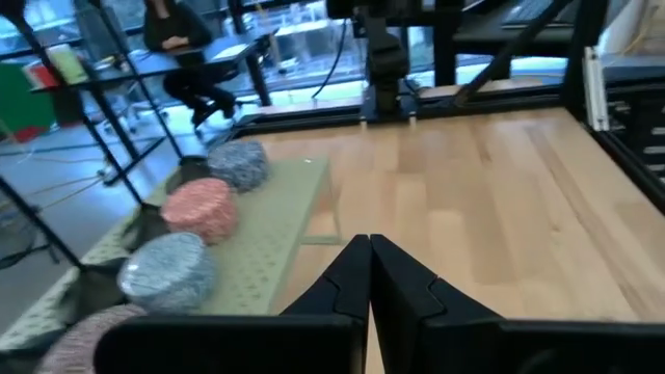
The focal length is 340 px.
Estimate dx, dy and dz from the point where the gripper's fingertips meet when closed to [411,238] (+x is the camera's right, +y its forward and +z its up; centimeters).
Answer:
(9.6, 35.6, -4.8)

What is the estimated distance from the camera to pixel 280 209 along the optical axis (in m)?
0.34

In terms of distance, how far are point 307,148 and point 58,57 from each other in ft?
7.50

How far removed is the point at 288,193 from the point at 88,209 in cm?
271.4

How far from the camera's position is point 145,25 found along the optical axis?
2.31m

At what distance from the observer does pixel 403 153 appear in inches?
25.48

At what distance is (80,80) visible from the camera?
217.2 cm

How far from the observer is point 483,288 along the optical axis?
38.3cm

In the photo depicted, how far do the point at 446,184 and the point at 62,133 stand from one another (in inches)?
188.87

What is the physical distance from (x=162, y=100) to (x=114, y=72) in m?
1.72

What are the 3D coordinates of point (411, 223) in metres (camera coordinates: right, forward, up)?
(0.111, 0.489, -0.049)

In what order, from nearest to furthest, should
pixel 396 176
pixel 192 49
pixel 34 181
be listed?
pixel 396 176 < pixel 192 49 < pixel 34 181

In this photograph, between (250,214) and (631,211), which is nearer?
(250,214)

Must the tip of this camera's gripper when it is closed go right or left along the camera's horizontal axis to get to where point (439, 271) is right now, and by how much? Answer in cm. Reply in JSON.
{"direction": "right", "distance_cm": 11.7}

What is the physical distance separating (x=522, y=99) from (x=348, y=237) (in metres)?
0.51

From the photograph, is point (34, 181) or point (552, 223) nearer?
point (552, 223)

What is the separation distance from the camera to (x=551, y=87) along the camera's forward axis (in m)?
0.72

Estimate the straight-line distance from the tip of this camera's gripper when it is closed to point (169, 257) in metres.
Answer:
0.19

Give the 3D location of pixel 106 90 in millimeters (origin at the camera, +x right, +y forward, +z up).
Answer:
(-2162, 3142, 939)

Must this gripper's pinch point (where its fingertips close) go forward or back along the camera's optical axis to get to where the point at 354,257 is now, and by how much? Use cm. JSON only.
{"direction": "back", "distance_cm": 2.4}

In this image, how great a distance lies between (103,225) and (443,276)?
97.53 inches

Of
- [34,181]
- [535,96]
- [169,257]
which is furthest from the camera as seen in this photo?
[34,181]

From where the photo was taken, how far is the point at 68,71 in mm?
2134

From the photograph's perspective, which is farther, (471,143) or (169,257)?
(471,143)

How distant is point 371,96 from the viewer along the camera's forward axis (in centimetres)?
83.5

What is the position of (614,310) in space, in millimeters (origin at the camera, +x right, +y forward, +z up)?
(283, 337, -121)

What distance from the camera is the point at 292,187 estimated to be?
0.37 metres
